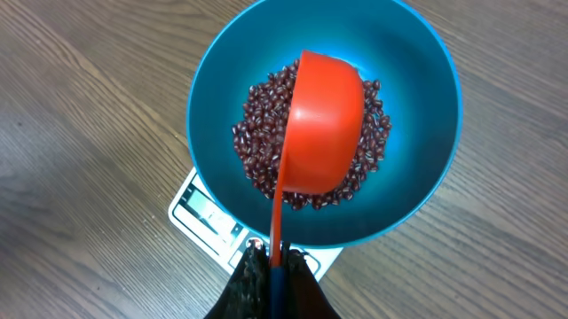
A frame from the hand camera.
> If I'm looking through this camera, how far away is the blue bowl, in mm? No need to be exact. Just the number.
200
